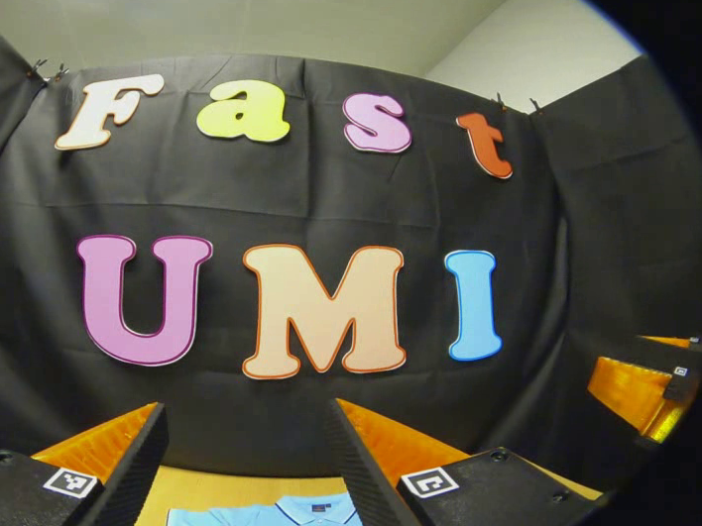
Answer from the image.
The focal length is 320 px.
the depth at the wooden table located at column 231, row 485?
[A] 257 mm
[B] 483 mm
B

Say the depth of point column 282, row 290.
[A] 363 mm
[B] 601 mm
B

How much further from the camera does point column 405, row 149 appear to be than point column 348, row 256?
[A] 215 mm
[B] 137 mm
B

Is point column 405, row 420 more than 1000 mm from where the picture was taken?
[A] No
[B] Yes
A

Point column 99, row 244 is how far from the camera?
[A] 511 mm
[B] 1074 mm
A

